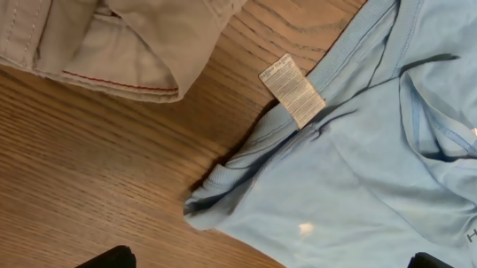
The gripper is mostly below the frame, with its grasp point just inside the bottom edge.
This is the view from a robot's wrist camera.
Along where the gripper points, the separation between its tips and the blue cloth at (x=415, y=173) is 15.2 cm.
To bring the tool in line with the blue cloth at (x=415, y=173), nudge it right.
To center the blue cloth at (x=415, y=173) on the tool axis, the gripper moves 12.6 cm to the right and 4.9 cm down.
